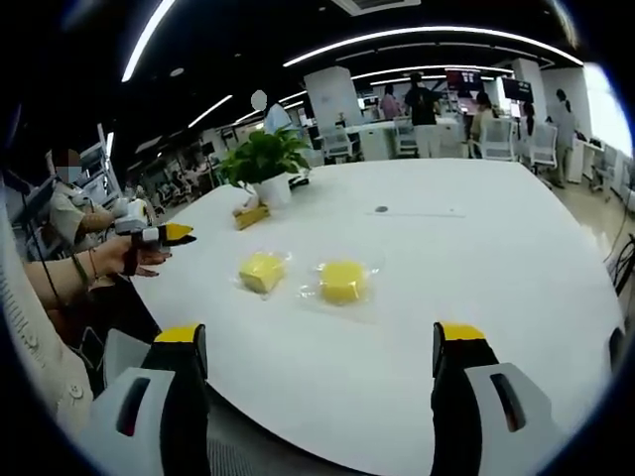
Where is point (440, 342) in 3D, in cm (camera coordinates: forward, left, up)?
(7.7, -5.7, -5.1)

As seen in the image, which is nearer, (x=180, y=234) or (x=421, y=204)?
(x=180, y=234)

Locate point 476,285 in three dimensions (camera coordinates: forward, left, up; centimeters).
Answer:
(28.9, -28.1, -9.0)

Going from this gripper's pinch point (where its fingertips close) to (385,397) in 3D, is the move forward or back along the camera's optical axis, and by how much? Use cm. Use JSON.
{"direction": "forward", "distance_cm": 7.0}

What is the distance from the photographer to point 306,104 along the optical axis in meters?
4.875

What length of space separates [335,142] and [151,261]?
3.441 m

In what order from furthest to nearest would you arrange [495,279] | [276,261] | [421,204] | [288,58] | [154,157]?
[154,157] → [288,58] → [421,204] → [276,261] → [495,279]

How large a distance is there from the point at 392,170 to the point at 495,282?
74.8 cm

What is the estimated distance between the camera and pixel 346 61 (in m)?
4.278

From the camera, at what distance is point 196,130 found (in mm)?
4522

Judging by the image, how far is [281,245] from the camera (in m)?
0.587

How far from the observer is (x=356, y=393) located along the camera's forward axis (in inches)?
8.43

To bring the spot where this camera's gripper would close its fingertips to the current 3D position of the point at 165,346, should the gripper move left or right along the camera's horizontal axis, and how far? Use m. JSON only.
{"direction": "left", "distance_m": 0.083}

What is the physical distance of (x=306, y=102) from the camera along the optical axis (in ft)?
15.928

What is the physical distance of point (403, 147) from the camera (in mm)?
2797

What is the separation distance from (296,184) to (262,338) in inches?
31.92

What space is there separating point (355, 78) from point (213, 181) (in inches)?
189.92

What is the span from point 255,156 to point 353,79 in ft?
18.499

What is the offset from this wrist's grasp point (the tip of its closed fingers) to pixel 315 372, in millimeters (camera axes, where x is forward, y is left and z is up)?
(129, 17, -145)

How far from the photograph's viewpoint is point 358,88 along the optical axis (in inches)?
183.67

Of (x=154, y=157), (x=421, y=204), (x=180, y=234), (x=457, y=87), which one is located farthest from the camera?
(x=154, y=157)

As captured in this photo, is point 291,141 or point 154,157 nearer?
point 291,141

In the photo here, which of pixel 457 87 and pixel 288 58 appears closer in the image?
pixel 457 87

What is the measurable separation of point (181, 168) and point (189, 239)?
5.860m

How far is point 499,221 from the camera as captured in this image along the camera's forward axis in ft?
1.305

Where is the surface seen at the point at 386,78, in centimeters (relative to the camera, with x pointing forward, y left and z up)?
(436.3, -184.1, 427.2)

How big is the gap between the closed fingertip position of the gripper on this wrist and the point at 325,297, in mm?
261
